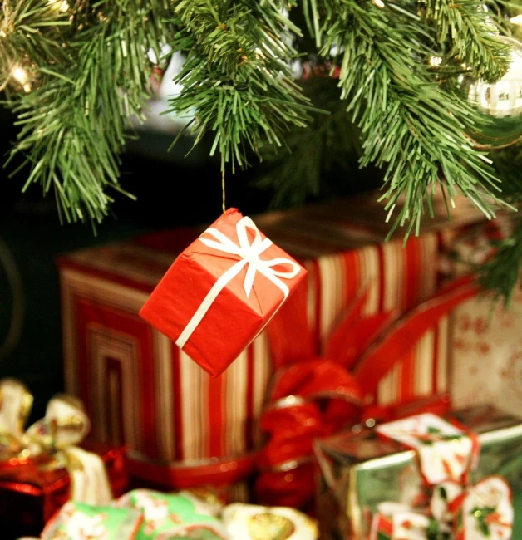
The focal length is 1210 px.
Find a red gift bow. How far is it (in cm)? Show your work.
Location: (337, 385)
Opposite edges: (255, 488), (466, 276)
Size in pixels = sqrt((466 - 255)^2 + (488 - 276)^2) = 299 px
Physical size ≈ 20.7 cm
Depth = focal length * physical size / size in pixels = 1210 * 20.7 / 299 = 83.8 cm
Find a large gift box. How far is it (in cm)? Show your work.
Location: (232, 403)
Opposite edges: (72, 393), (478, 217)
Size in pixels = sqrt((478 - 72)^2 + (393 - 217)^2) = 443 px
Physical size ≈ 31.1 cm
Depth = focal length * physical size / size in pixels = 1210 * 31.1 / 443 = 84.9 cm
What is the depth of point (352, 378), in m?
0.83
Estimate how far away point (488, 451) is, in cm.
75.4
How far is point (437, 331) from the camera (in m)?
0.91
